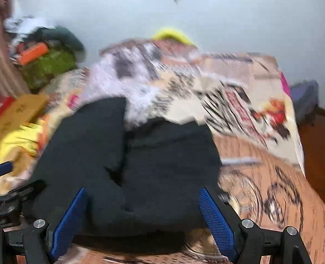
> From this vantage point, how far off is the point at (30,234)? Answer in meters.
0.048
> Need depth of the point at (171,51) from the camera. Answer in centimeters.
61.6
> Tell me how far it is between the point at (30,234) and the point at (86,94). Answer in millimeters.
549
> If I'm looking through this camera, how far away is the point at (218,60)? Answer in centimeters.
55.2
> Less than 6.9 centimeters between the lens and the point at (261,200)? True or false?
false
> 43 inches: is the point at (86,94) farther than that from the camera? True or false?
false
